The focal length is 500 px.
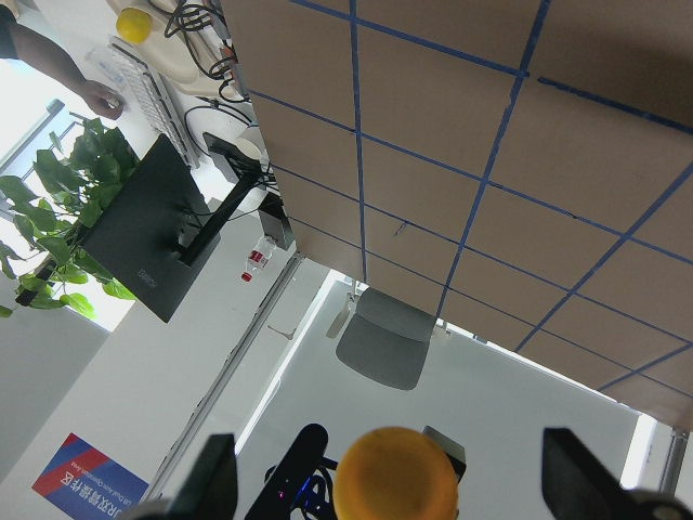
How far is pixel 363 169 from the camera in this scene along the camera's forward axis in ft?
3.309

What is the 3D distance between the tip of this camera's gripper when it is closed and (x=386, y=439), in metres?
0.028

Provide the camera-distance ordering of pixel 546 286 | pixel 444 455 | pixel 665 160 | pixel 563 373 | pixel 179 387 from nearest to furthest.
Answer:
1. pixel 444 455
2. pixel 665 160
3. pixel 546 286
4. pixel 563 373
5. pixel 179 387

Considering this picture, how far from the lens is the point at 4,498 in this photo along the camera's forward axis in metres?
2.480

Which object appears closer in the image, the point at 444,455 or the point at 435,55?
the point at 444,455

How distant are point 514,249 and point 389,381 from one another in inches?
57.62

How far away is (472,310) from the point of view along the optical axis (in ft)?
4.393

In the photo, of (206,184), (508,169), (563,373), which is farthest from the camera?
(206,184)

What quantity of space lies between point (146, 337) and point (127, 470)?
0.669 meters

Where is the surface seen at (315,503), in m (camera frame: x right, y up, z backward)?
(-0.023, -0.167, -0.346)

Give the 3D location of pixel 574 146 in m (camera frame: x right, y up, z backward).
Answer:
(0.313, 0.157, -0.699)

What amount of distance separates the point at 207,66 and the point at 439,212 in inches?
22.69

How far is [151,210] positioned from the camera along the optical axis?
1195 mm

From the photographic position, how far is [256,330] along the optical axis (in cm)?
149.3

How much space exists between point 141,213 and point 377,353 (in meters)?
1.475

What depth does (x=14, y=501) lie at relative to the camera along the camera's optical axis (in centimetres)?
247.5

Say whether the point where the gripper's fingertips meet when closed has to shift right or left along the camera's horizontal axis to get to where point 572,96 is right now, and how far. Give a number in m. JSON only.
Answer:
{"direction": "right", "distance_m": 0.269}

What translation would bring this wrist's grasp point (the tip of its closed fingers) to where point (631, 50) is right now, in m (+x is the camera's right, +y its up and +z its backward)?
(0.296, 0.286, -0.385)

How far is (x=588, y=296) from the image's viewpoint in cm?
101.1

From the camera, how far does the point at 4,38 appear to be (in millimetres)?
1441

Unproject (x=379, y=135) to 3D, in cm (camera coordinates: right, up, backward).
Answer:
(5.4, 21.9, -88.9)

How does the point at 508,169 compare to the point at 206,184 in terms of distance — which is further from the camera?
the point at 206,184

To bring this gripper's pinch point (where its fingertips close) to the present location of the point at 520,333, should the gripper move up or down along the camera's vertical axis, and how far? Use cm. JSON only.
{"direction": "down", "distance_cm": 13.3}

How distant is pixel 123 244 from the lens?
3.775 feet

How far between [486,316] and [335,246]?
454 millimetres

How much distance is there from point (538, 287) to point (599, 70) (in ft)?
1.893

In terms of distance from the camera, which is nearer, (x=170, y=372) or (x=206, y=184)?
(x=206, y=184)
